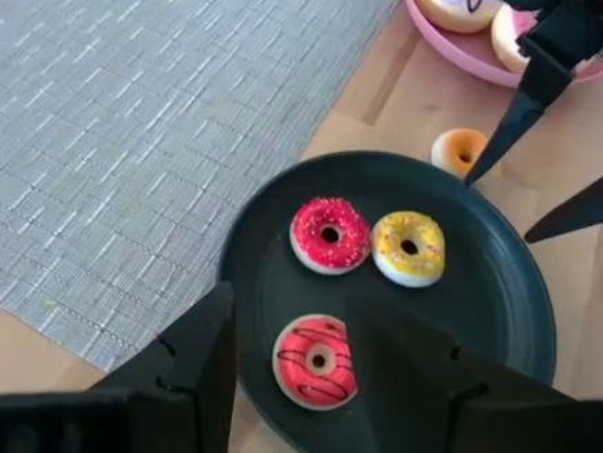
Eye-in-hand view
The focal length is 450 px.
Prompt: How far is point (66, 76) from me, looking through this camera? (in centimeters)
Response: roughly 33.6 cm

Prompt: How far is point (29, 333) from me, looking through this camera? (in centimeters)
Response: roughly 24.8 cm

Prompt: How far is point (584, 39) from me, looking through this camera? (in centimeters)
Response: roughly 21.0 cm

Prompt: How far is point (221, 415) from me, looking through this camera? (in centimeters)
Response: roughly 8.0 cm

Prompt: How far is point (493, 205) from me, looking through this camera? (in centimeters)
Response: roughly 32.3 cm

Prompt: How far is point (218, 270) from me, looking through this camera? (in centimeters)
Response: roughly 26.2 cm

